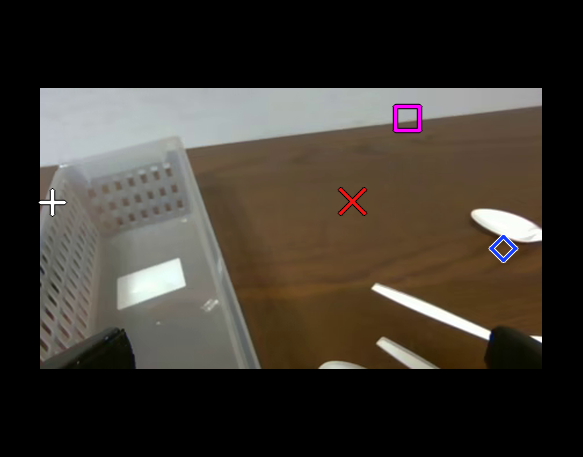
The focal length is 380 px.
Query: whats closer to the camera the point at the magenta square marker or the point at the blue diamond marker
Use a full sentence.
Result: Of the point at the magenta square marker and the point at the blue diamond marker, the camera is closer to the point at the blue diamond marker.
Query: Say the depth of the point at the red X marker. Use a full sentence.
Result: Relative to the camera, the point at the red X marker sits at a depth of 427 millimetres.
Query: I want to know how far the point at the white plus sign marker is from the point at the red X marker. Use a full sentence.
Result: Between the point at the white plus sign marker and the point at the red X marker, the distance is 292 millimetres.
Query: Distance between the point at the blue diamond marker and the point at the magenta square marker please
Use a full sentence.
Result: Between the point at the blue diamond marker and the point at the magenta square marker, the distance is 311 millimetres.
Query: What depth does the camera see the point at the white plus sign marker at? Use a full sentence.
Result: The depth of the point at the white plus sign marker is 321 millimetres.
